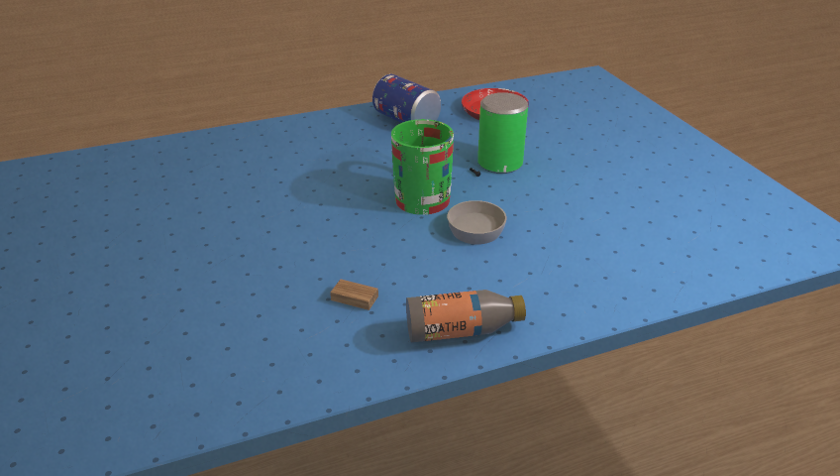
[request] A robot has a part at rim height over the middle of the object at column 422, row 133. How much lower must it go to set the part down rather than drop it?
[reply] 10.5 centimeters
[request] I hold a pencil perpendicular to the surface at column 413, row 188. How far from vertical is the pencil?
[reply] 88°
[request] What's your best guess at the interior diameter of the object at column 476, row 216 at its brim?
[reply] 7.9 centimeters
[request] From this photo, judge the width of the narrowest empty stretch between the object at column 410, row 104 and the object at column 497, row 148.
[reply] 13.2 centimeters
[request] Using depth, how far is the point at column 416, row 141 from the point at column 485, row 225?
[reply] 17.0 centimeters
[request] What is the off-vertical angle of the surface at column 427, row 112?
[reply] 0°
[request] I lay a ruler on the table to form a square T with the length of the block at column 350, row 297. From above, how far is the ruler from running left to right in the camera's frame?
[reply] 68°
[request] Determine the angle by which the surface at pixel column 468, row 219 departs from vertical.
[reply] 89°
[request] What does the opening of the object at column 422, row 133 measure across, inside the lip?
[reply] 8.1 centimeters
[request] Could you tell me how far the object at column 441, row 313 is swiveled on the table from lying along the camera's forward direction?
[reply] 82°
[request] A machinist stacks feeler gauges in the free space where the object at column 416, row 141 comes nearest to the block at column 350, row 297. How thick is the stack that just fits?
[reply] 18.8 centimeters
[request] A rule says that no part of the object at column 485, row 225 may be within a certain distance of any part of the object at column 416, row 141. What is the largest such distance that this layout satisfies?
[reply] 2.7 centimeters
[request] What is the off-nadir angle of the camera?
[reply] 54°
